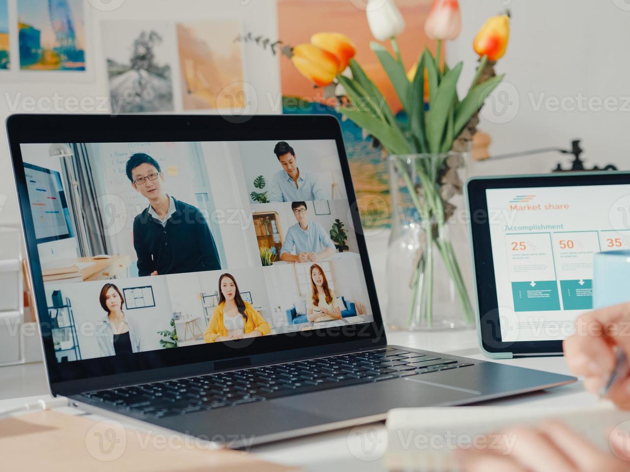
Operator: Which would the camera see as farther away: the tulip bouquet or the laptop?
Robot: the tulip bouquet
Operator: Roughly how long would you say the laptop keyboard is, in meters?
Robot: 0.276m
Operator: width of the laptop, in meters?
Robot: 0.265m
Operator: will need to grip the glass vase, how wide is it
[meters]
Robot: 0.080m
Operator: What's the end-to-end length of the glass vase, in meters?
Robot: 0.177m
